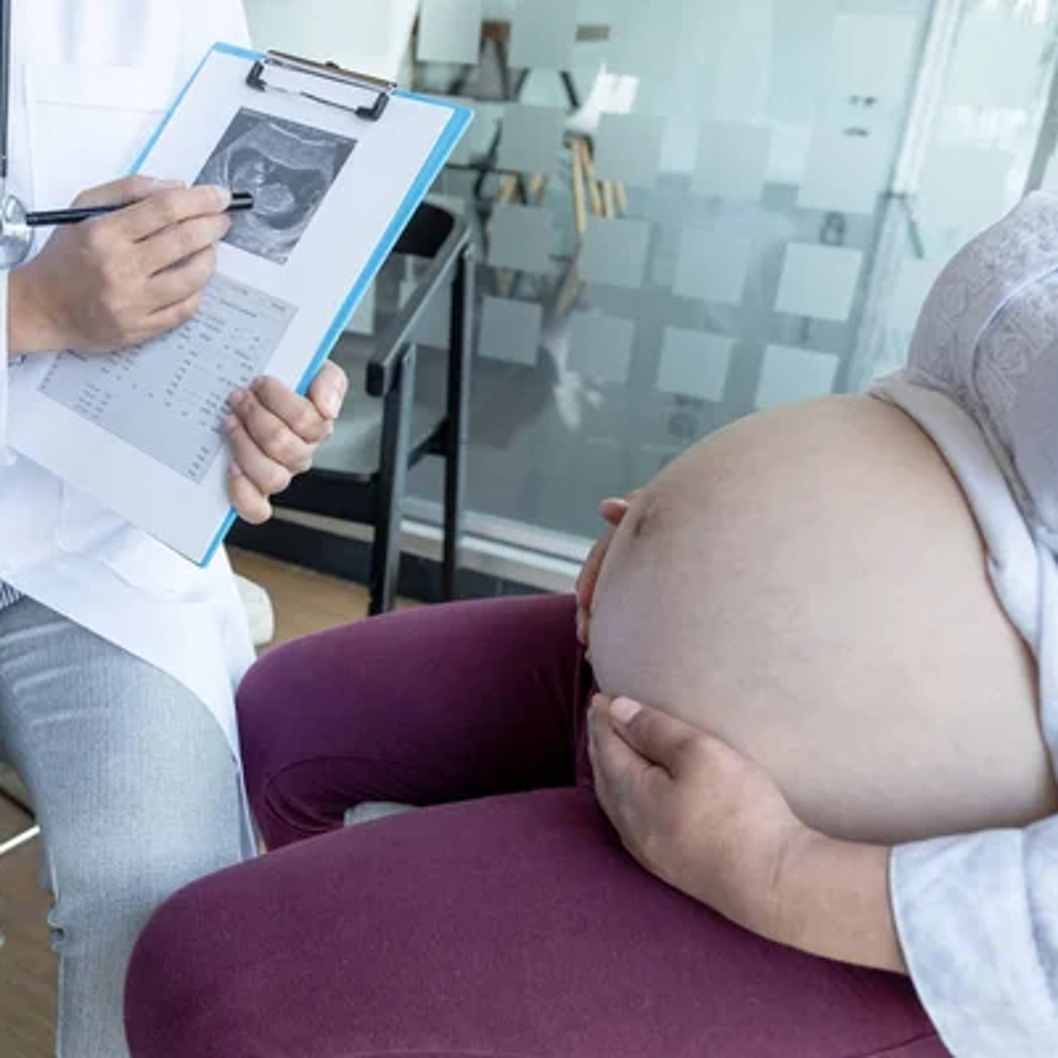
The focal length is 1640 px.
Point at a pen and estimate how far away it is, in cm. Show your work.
Position in the image: (112, 210)
Edge pixels: (27, 220), (252, 199)
Span in pixels = √((252 - 27)² + (220 - 199)²) = 226 px
Actual span ≈ 13.5 cm
Depth = focal length · actual span / span in pixels = 1640 · 13.5 / 226 = 98.0 cm
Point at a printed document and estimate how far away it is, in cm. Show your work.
Position in the image: (249, 294)
Edge pixels: (101, 501), (366, 88)
Span in pixels = √((366 - 101)² + (501 - 88)²) = 491 px
Actual span ≈ 29.4 cm
Depth = focal length · actual span / span in pixels = 1640 · 29.4 / 491 = 98.2 cm
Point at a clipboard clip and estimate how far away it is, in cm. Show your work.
Position in the image: (326, 75)
Edge pixels: (252, 67), (387, 99)
Span in pixels = √((387 - 252)² + (99 - 67)²) = 139 px
Actual span ≈ 8.2 cm
Depth = focal length · actual span / span in pixels = 1640 · 8.2 / 139 = 96.7 cm
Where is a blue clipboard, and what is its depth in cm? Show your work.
Position in the image: (398, 218)
Edge pixels: (202, 567), (361, 75)
Span in pixels = √((361 - 202)² + (567 - 75)²) = 517 px
Actual span ≈ 29.6 cm
Depth = focal length · actual span / span in pixels = 1640 · 29.6 / 517 = 93.9 cm
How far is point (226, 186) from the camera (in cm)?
99.6
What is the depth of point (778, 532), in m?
0.885
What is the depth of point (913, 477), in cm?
87.9
